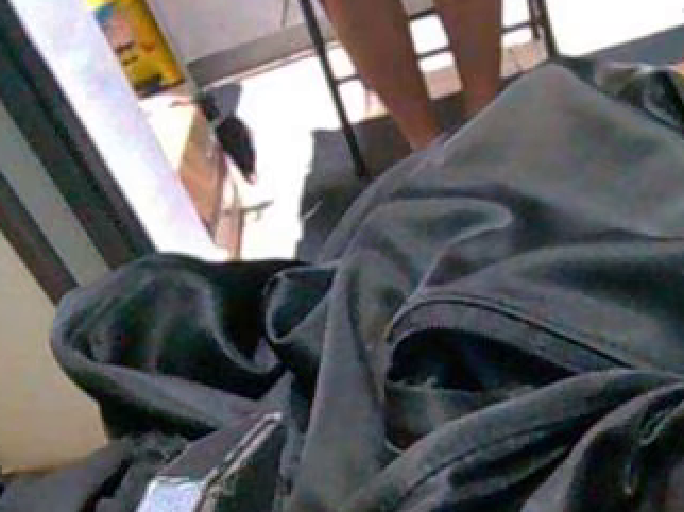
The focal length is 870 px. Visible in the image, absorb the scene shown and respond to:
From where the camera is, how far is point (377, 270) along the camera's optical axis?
271mm

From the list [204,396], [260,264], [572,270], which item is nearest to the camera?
[572,270]

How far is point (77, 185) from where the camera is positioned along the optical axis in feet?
3.399

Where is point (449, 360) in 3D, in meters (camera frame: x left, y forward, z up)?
(-0.028, 0.219, -0.027)

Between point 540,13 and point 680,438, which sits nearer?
point 680,438

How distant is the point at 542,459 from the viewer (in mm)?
179

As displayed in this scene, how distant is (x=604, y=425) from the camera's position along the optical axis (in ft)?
0.566

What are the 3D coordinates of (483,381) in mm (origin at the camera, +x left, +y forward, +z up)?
(-35, 213, -32)

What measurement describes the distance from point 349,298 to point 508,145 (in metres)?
0.085

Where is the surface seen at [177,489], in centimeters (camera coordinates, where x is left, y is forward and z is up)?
(1.7, 9.0, -2.4)

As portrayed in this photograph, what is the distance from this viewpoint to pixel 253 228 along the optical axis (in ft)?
5.156

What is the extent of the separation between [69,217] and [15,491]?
74.3 centimetres

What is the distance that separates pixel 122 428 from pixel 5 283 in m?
0.746

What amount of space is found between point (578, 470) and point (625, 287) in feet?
0.187

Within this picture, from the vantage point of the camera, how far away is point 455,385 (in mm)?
219

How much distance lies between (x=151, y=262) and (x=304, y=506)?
121 mm

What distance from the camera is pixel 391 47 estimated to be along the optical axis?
129.8cm

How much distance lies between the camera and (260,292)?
0.308 m

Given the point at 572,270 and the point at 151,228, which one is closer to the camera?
the point at 572,270

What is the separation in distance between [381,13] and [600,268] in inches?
44.17

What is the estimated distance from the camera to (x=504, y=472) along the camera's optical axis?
0.584 ft

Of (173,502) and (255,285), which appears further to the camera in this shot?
(255,285)

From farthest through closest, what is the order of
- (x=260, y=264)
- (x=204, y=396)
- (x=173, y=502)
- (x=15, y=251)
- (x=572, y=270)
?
(x=15, y=251), (x=260, y=264), (x=204, y=396), (x=572, y=270), (x=173, y=502)
